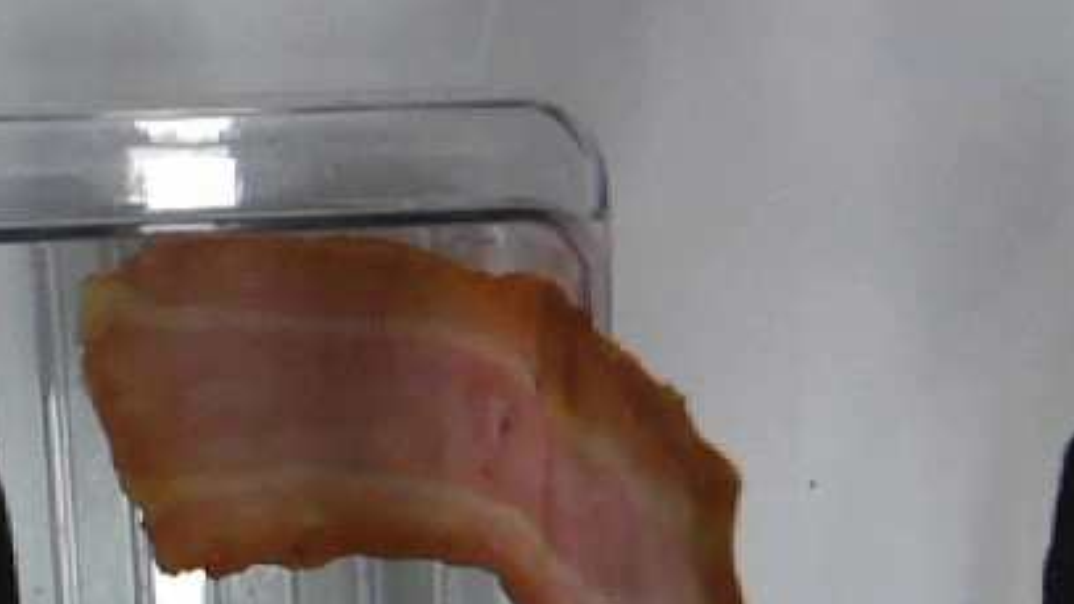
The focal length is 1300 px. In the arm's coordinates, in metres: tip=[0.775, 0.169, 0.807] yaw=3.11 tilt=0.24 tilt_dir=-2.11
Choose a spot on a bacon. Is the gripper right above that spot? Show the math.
Bacon: pixel (431, 460)
Where the gripper would land: (469, 353)
Gap right in the image: about -0.004 m
Gap up in the image: about -0.017 m
Image right, in the arm's axes = (cos(yaw), sin(yaw)) = (cos(3.11), sin(3.11)) = (-1.000, 0.032)
Image up, in the arm's axes = (-sin(yaw), cos(yaw)) = (-0.032, -1.000)
Move = gap right * image right + gap up * image up = -0.004 * (-1.000, 0.032) + (-0.017) * (-0.032, -1.000) = (0.005, 0.017) m
New position = tip + move = (0.775, 0.169) + (0.005, 0.017) = (0.780, 0.186) m
Length of the move = sqrt(0.005^2 + 0.017^2) = 0.018 m
Lined up (within 0.02 m)? 0.018 < 0.02, so yes
